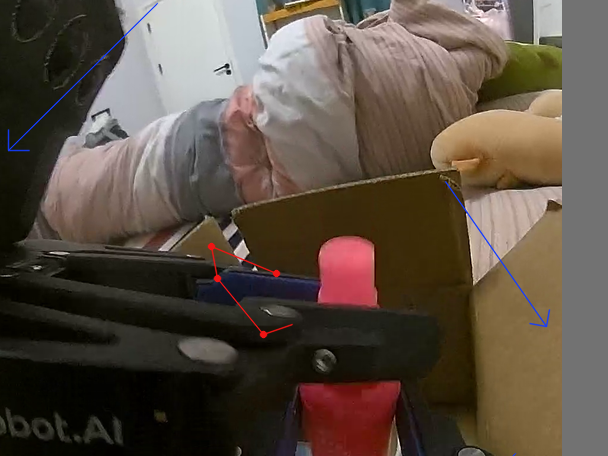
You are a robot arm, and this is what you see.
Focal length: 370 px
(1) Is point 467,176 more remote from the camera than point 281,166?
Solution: Nope
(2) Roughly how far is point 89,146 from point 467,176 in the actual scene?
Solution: ~2665 mm
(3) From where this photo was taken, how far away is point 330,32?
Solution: It's 553 mm away.
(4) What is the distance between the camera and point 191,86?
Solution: Around 3384 mm.
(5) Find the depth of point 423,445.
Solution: Its depth is about 69 mm.
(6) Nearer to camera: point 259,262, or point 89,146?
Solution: Point 259,262 sits closer.
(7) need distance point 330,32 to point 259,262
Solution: The distance is about 489 mm.
